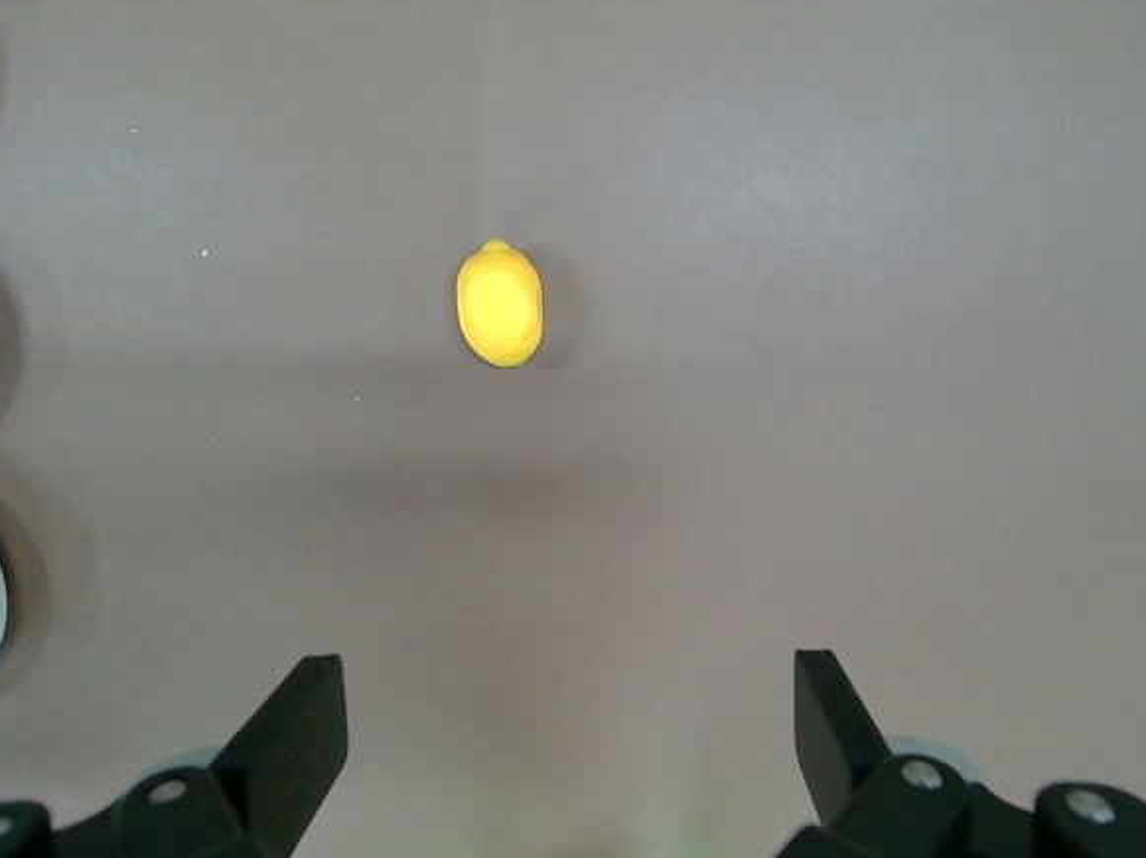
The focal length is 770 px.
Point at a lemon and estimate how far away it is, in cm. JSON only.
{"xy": [500, 285], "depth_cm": 52.5}
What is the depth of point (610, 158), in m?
0.56
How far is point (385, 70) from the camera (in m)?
0.55
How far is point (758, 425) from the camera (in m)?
0.59
